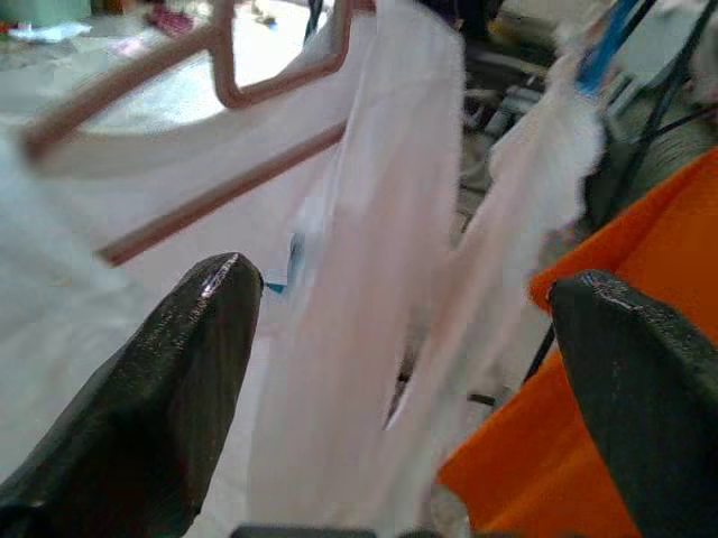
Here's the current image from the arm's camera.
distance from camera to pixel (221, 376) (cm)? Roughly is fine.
About 8 centimetres from the camera.
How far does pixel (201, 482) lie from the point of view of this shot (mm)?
Pixel (201, 482) sits about 77 millimetres away.
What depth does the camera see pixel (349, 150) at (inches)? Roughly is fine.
Close to 11 inches.
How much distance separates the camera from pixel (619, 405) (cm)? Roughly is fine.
8 centimetres from the camera.
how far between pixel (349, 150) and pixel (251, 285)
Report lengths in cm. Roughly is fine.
They're about 18 centimetres apart.
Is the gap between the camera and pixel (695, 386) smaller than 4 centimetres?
No.
